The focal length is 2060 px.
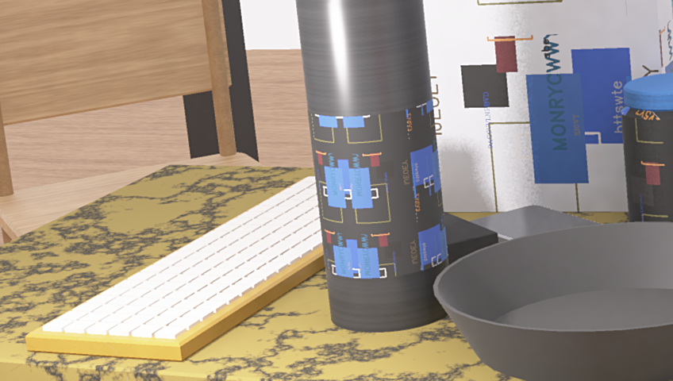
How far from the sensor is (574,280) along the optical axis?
146.8cm

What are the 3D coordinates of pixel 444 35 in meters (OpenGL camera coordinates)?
(0.088, 0.127, -1.689)

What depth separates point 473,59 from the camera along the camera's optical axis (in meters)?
1.685

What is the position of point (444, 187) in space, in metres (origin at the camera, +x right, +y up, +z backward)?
(0.091, 0.002, -1.725)

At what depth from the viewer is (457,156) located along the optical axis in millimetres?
1713

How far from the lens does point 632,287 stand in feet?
4.801

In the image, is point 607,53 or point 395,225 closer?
point 395,225

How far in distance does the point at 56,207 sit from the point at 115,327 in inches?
70.52

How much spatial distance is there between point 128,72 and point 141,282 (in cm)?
184.0

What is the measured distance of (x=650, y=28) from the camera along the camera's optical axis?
1624 mm

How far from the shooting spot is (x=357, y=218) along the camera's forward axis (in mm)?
1421

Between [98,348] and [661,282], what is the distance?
1.312 feet

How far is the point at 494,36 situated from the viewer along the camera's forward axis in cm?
167.3

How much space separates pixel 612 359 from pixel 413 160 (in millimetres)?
225

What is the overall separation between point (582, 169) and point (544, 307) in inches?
10.25

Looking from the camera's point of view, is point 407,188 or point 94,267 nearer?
point 407,188

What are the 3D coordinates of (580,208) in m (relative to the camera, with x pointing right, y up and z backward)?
(0.200, -0.015, -1.686)

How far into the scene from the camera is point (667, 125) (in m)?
1.557

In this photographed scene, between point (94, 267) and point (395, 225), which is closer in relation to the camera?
point (395, 225)

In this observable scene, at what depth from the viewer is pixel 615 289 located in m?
1.465
